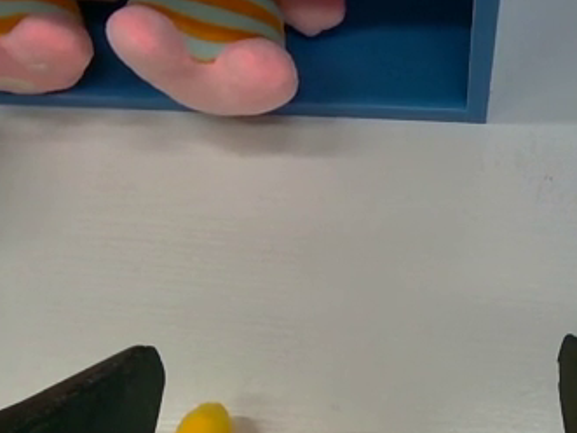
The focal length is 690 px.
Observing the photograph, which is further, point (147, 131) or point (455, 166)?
point (147, 131)

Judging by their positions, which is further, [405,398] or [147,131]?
[147,131]

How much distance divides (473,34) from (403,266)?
0.405 ft

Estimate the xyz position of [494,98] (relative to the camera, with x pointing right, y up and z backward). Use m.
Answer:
(0.123, 0.070, -0.403)

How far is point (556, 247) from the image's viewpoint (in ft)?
1.16

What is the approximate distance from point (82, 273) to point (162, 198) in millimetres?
61

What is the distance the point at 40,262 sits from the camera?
410 millimetres

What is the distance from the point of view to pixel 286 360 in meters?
0.35

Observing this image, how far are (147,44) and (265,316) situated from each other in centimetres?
14.9

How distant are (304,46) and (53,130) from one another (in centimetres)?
16.4

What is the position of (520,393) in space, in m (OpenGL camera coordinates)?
(0.114, -0.087, -0.324)

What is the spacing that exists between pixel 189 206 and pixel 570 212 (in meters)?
0.21

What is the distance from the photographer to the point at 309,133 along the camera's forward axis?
0.42 meters

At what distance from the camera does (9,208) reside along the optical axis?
43.1cm

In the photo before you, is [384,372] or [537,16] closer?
[384,372]

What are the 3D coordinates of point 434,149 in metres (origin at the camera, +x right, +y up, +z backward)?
(0.085, 0.039, -0.396)

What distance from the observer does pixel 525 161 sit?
38.1cm

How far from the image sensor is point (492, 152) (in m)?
0.39

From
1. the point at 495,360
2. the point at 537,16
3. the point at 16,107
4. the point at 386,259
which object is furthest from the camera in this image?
the point at 16,107

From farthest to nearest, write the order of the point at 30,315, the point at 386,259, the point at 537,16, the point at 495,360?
the point at 537,16, the point at 30,315, the point at 386,259, the point at 495,360

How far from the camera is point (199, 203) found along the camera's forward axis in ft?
1.34

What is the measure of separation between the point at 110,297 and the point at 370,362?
148 mm

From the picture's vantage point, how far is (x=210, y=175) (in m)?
0.42
